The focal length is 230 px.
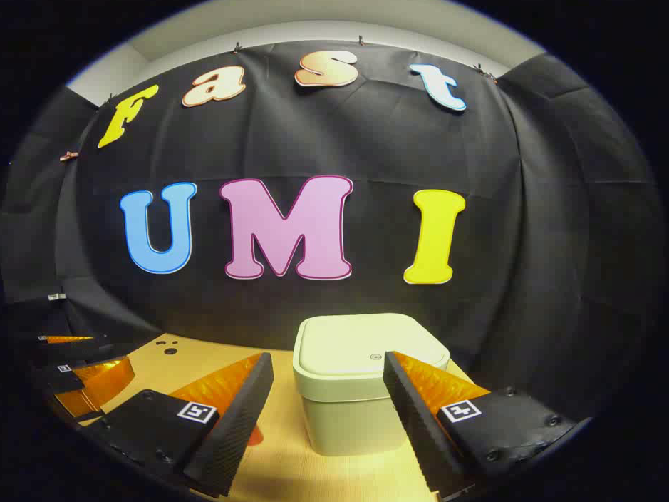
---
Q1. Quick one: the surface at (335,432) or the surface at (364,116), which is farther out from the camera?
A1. The surface at (364,116).

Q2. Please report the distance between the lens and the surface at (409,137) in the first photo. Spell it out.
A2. Twenty-one inches.

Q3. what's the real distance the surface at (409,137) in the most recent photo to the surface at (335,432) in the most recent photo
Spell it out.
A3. Twenty-nine inches.

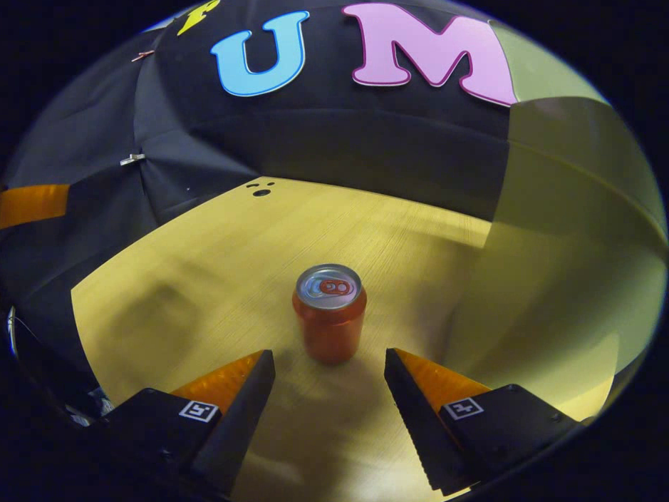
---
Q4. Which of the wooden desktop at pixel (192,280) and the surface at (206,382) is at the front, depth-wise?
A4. The surface at (206,382).

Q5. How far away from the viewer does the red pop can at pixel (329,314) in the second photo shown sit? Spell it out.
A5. Six inches.

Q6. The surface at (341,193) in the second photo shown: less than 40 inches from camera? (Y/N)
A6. Y.

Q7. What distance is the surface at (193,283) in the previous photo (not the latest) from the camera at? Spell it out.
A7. Twenty-four inches.

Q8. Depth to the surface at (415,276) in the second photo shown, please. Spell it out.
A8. Thirteen inches.

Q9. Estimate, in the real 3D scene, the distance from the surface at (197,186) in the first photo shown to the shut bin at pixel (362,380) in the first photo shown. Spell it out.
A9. Twenty-five inches.

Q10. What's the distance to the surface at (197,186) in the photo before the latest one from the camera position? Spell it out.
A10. Twenty-one inches.

